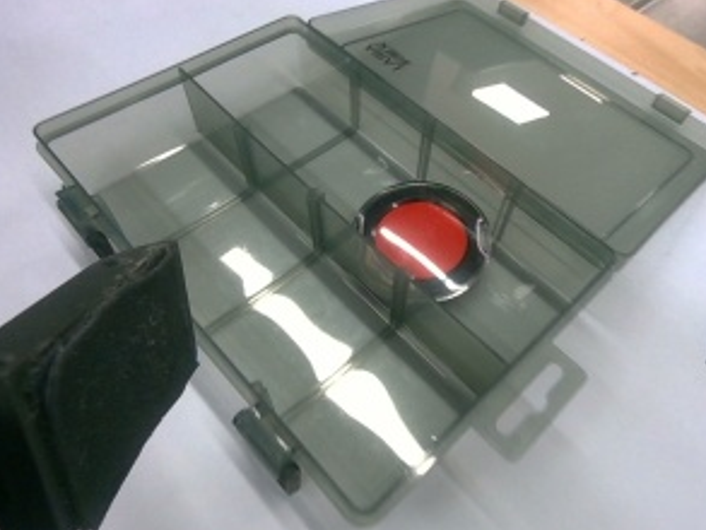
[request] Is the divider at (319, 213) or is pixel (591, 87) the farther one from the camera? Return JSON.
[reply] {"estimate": "pixel (591, 87)"}
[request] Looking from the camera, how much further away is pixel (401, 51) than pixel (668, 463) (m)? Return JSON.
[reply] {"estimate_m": 0.13}
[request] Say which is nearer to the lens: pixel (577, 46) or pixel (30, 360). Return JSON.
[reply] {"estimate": "pixel (30, 360)"}
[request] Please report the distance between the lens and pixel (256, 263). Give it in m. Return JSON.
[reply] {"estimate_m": 0.23}
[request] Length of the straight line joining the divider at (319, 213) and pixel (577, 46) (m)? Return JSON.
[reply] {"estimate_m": 0.21}
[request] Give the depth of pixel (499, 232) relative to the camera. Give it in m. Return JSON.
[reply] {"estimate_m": 0.23}
